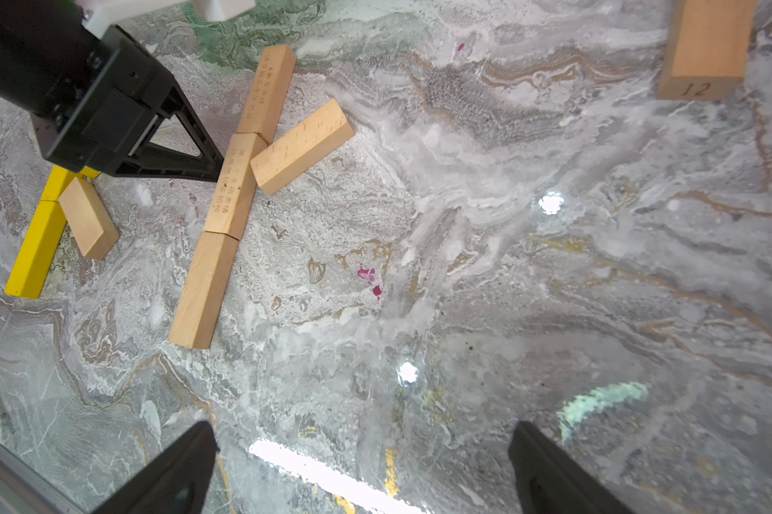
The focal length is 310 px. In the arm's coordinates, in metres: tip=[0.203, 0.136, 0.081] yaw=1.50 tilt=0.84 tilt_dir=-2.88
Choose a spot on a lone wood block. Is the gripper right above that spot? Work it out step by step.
Lone wood block: pixel (706, 46)
Going straight down, the gripper lands at: (407, 413)
Error right in the image ≈ 0.148 m
Error up in the image ≈ 0.154 m
Image right, in the arm's axes = (cos(yaw), sin(yaw)) = (cos(1.50), sin(1.50)) = (0.071, 0.997)
Image up, in the arm's axes = (-sin(yaw), cos(yaw)) = (-0.997, 0.071)
Move = error right * image right + error up * image up = 0.148 * (0.071, 0.997) + 0.154 * (-0.997, 0.071) = (-0.143, 0.158) m
Goal = tip + move = (0.203, 0.136) + (-0.143, 0.158) = (0.060, 0.294) m
Distance to move = sqrt((-0.143)^2 + 0.158^2) = 0.213 m
Lined up (within 0.02 m)? 0.213 >= 0.02, so no
